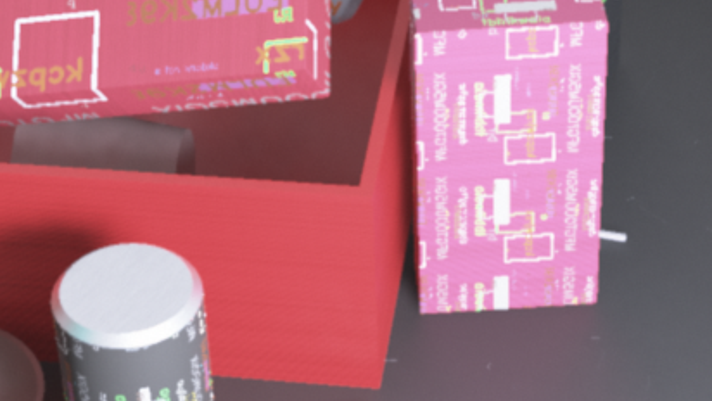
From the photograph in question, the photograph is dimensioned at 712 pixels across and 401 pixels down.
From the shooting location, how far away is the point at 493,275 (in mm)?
1218

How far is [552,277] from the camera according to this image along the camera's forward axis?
1.221 metres

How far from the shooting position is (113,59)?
1185mm

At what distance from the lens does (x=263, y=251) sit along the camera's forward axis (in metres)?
1.146

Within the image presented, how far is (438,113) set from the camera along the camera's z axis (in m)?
1.151

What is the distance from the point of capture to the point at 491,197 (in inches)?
46.68

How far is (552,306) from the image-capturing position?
4.047ft

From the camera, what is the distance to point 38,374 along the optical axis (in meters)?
1.164
